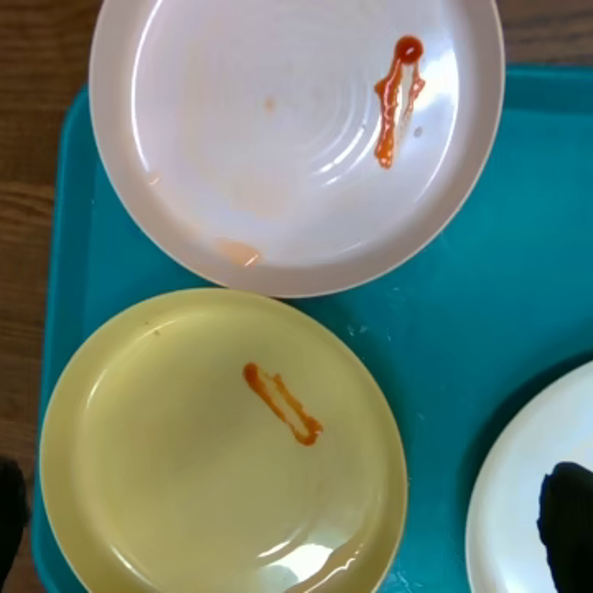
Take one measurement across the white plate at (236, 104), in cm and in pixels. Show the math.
Physical span ≈ 17.8 cm
Opposite edges: (99, 148), (488, 148)
Span in pixels = 488 - 99 = 389 px
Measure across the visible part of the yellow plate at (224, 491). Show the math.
Physical span ≈ 18.2 cm
Opposite edges: (42, 440), (399, 440)
Span in pixels = 399 - 42 = 357 px
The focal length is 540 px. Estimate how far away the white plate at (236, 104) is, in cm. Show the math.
Depth = focal length * physical span / span in pixels = 540 * 17.8 / 389 = 24.7 cm
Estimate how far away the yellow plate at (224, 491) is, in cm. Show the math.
Depth = focal length * physical span / span in pixels = 540 * 18.2 / 357 = 27.5 cm
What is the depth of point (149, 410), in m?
0.28
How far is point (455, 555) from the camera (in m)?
0.26
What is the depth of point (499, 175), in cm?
25.5
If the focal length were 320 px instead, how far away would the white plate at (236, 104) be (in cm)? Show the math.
Depth = focal length * physical span / span in pixels = 320 * 17.8 / 389 = 14.6 cm
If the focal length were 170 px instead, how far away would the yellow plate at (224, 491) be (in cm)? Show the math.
Depth = focal length * physical span / span in pixels = 170 * 18.2 / 357 = 8.7 cm
